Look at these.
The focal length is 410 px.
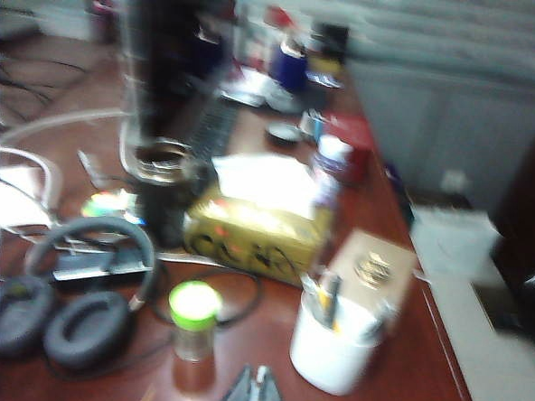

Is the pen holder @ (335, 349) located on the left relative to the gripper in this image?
No
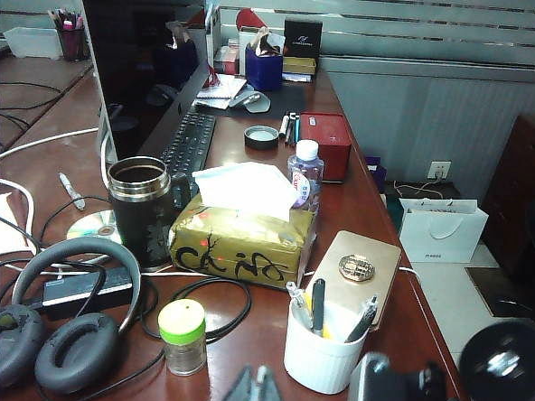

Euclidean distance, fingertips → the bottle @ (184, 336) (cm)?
That's about 38.4 centimeters.
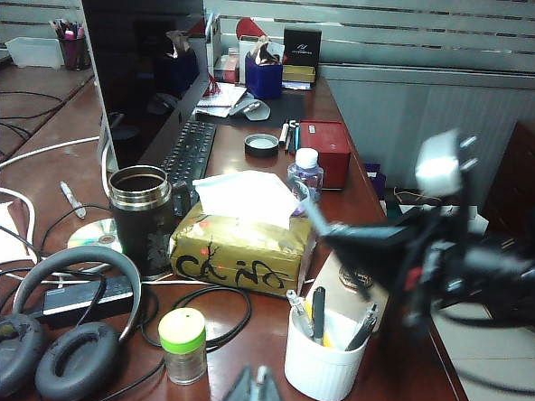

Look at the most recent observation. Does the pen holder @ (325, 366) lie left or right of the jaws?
The pen holder @ (325, 366)? right.
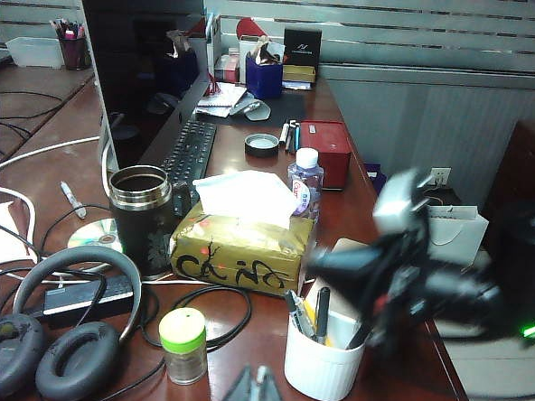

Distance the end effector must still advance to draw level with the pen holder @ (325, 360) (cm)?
About 24.5 centimeters, forward only.
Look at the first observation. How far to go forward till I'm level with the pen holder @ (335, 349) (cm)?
Approximately 24.9 centimeters.
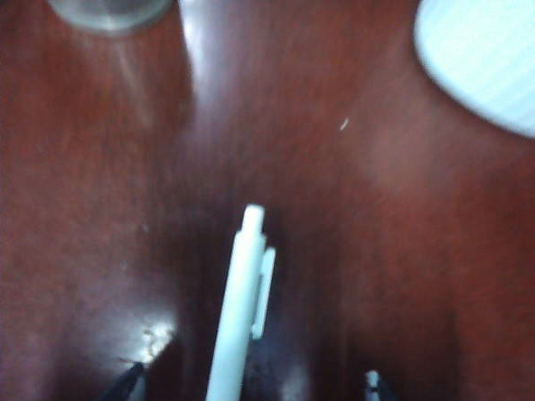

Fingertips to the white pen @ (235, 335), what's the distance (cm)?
About 2.2 centimeters from the white pen @ (235, 335).
